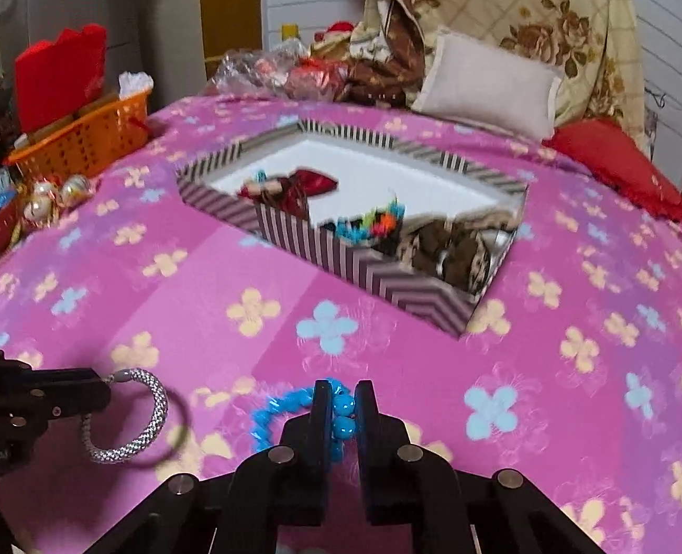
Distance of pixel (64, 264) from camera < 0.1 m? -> no
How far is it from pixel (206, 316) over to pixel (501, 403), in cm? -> 20.2 cm
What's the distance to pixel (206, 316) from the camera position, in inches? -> 8.3 in
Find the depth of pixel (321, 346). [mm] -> 196 mm
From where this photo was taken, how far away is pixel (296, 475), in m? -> 0.068 m
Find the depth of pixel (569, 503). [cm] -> 11.2 cm
